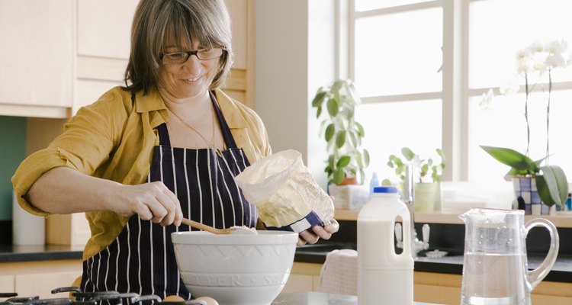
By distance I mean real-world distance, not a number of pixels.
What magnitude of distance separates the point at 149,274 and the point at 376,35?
2764 millimetres

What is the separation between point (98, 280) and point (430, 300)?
155 centimetres

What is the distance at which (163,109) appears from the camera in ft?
6.02

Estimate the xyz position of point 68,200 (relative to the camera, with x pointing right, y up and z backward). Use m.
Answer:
(-0.39, -0.09, -1.50)

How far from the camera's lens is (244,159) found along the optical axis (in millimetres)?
1866

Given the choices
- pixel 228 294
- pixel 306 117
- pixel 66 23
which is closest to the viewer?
pixel 228 294

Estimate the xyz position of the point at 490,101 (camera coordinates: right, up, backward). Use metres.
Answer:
(0.82, 0.20, -3.34)

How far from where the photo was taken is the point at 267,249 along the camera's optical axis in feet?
4.45

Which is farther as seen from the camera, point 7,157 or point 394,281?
point 7,157

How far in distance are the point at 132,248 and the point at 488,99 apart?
6.68 feet

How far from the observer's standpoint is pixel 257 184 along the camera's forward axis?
147 cm

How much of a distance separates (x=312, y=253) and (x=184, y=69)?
1.69 m

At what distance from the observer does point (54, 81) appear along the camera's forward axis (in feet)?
11.4

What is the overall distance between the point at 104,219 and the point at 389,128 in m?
2.59

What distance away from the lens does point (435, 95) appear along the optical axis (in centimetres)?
390

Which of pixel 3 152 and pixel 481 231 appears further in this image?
pixel 3 152

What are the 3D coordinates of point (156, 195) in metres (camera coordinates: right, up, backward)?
(-0.22, -0.07, -1.39)

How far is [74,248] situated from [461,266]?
1.55 meters

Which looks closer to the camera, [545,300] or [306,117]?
[545,300]

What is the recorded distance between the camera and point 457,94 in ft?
12.5

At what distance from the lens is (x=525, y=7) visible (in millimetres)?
3635

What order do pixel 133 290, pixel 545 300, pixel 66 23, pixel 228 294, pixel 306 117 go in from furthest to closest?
pixel 306 117
pixel 66 23
pixel 545 300
pixel 133 290
pixel 228 294

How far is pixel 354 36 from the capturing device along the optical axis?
4285 millimetres
